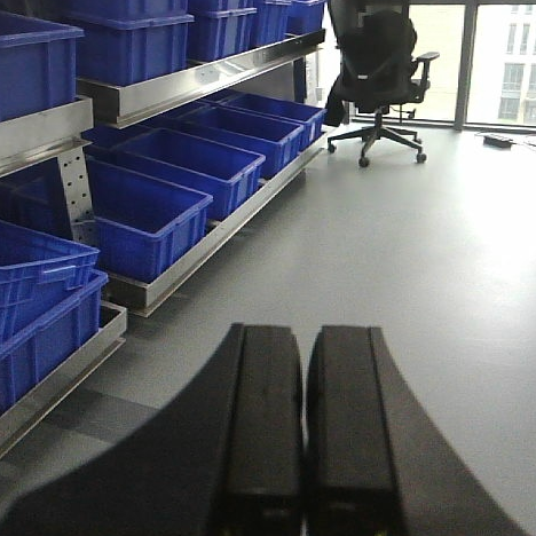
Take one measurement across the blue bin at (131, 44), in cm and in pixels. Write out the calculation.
Actual span ≈ 14.9 cm
Endpoints: (131, 21), (131, 84)
Apparent span = 84 − 21 = 63 px
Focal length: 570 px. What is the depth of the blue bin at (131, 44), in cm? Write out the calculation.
Distance = focal length × actual span ÷ apparent span = 570 × 14.9 ÷ 63 = 134.8 cm
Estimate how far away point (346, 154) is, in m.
3.45
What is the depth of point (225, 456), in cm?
7.7
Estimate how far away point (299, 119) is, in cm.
290.6
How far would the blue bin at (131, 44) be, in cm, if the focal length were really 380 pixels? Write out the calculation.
Distance = focal length × actual span ÷ apparent span = 380 × 14.9 ÷ 63 = 89.9 cm
